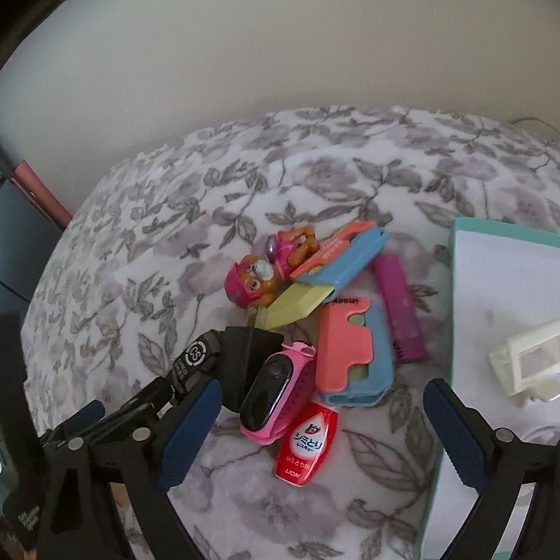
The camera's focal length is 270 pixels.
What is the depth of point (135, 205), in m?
0.347
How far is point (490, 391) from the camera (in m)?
0.142
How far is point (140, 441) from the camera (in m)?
0.061
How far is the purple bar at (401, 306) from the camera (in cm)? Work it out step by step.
True span ≈ 2.1 cm
Opposite edges: (385, 311), (414, 303)
Apparent span = √((414 - 385)² + (311 - 303)²) = 30 px
Depth = focal length × true span / apparent span = 270 × 2.1 / 30 = 18.9 cm
